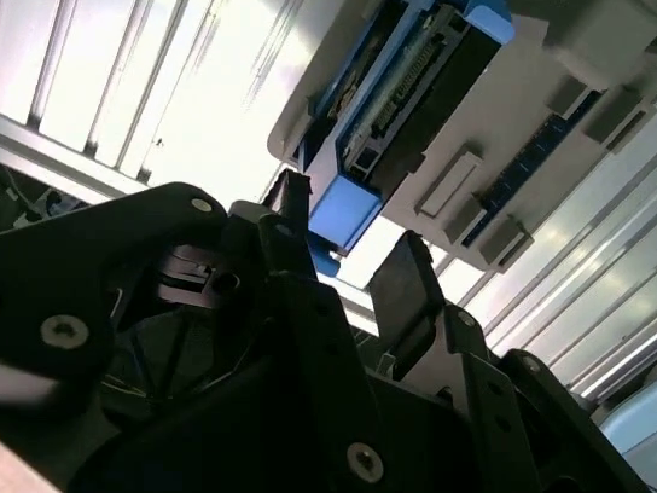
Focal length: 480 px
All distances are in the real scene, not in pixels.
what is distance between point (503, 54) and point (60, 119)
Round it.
My estimate is 30 cm.
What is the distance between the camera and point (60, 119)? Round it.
Roughly 32 cm.
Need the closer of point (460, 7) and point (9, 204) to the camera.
Closer: point (460, 7)
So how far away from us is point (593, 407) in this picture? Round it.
49 cm.
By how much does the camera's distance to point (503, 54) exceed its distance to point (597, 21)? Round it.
14 cm, approximately.
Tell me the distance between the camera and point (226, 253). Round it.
Maybe 11 cm.
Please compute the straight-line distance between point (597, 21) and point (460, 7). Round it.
Close to 5 cm.
